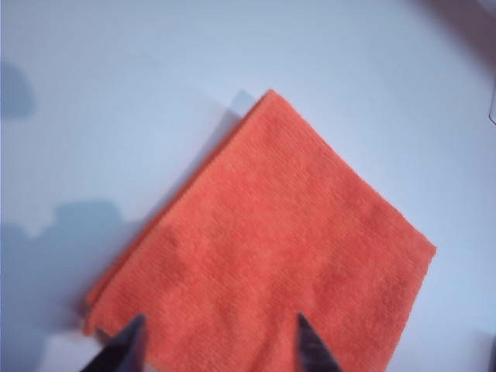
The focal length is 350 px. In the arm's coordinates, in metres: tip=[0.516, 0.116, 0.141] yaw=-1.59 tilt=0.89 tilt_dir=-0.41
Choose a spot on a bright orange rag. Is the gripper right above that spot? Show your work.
Bright orange rag: at (274, 234)
Where the gripper would land: (158, 311)
Offset right in the image ≈ 0.059 m
Offset up in the image ≈ 0.042 m
Image right, in the arm's axes = (cos(yaw), sin(yaw)) = (cos(-1.59), sin(-1.59)) = (-0.019, -1.000)
Image up, in the arm's axes = (-sin(yaw), cos(yaw)) = (1.000, -0.019)
Move = offset right · image right + offset up · image up = 0.059 · (-0.019, -1.000) + 0.042 · (1.000, -0.019) = (0.041, -0.060) m
Goal = tip + move = (0.516, 0.116) + (0.041, -0.060) = (0.557, 0.056) m
Distance to move = √(0.041² + (-0.060)²) = 0.073 m
Lined up (within 0.02 m)? 0.073 ≥ 0.02, so no
